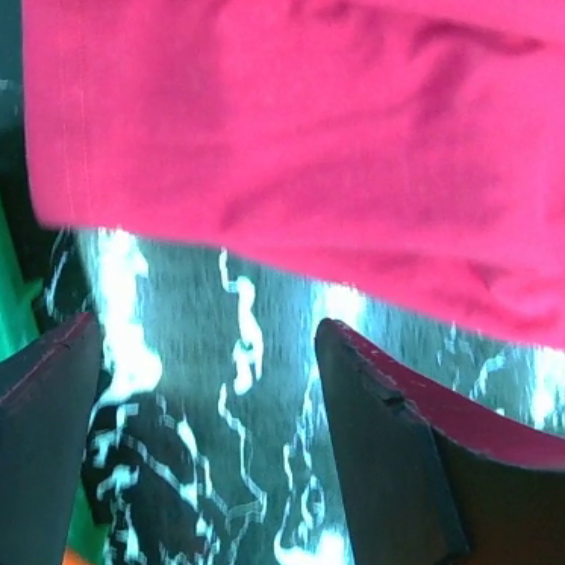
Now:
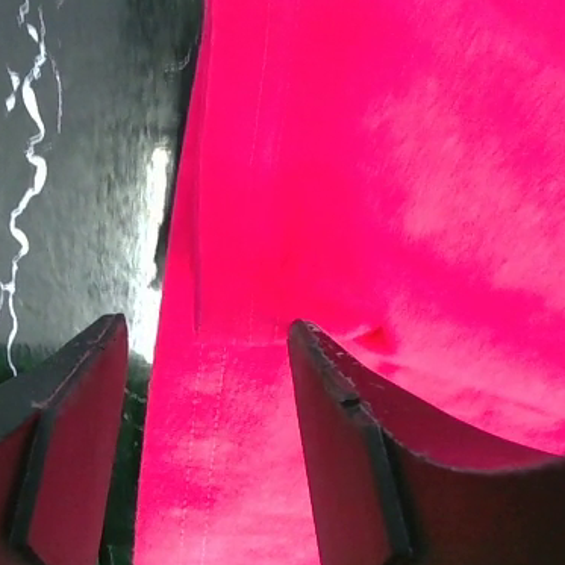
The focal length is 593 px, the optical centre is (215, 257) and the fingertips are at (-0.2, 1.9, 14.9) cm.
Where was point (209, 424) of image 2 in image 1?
[74, 70]
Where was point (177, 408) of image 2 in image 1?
[47, 62]
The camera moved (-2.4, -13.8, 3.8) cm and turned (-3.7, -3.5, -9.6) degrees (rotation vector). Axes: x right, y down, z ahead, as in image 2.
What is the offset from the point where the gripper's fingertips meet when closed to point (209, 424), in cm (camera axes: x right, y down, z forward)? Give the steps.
Same point in image 1: (74, 70)
Lens distortion: small
Without the rotation = (74, 70) rotated by (3.7, 3.5, 9.6) degrees = (145, 11)
Parallax in y = 11 - 424 = -413 px
Pixels from centre = 11 - 257 = -246 px
Depth = (focal length * move down - pixels from centre * move ahead) / parallax = (593 * (-13.8) - (-246) * 3.8) / (-413) = (-8183.4 - (-934.8)) / (-413) = -7248.6 / (-413) = 17.6 cm
Right of the camera = (x - centre x) * depth / focal length = (209 - 215) * 17.6 / 593 = -0.2 cm
Down from the camera = (y - centre y) * depth / focal length = (424 - 257) * 17.6 / 593 = 5.0 cm
Offset = (right, down, depth) - fingertips = (-0.2, 5.0, 17.6) - (-0.2, 1.9, 14.9) = (0.0, 3.1, 2.7) cm
If I closed now, would that point be between the fingertips? no
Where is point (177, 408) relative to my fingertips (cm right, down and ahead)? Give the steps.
Same point in image 1: (47, 62)
Lens distortion: small
Without the rotation = (47, 62) rotated by (3.7, 3.5, 9.6) degrees = (120, -1)
Parallax in y = -1 - 408 = -409 px
Pixels from centre = -1 - 257 = -258 px
Depth = (focal length * move down - pixels from centre * move ahead) / parallax = (593 * (-13.8) - (-258) * 3.8) / (-409) = (-8183.4 - (-980.4)) / (-409) = -7203 / (-409) = 17.6 cm
Right of the camera = (x - centre x) * depth / focal length = (177 - 215) * 17.6 / 593 = -1.1 cm
Down from the camera = (y - centre y) * depth / focal length = (408 - 257) * 17.6 / 593 = 4.5 cm
Offset = (right, down, depth) - fingertips = (-1.1, 4.5, 17.6) - (-0.2, 1.9, 14.9) = (-0.9, 2.6, 2.7) cm
If I closed now, would that point be between the fingertips? no
